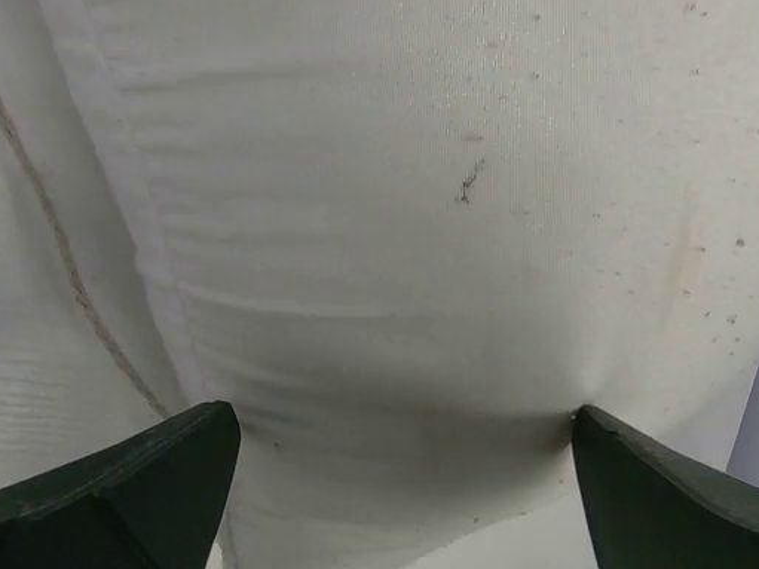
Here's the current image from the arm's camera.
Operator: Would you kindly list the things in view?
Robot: Speckled pale fabric, a brownish line, two dark gripper fingers
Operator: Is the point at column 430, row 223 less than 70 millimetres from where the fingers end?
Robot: Yes.
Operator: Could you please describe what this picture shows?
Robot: A close-up of pale, wrinkled fabric marked with small dark specks, with two dark gripper fingers reaching in from the lower corners.
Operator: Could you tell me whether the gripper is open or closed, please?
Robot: Open
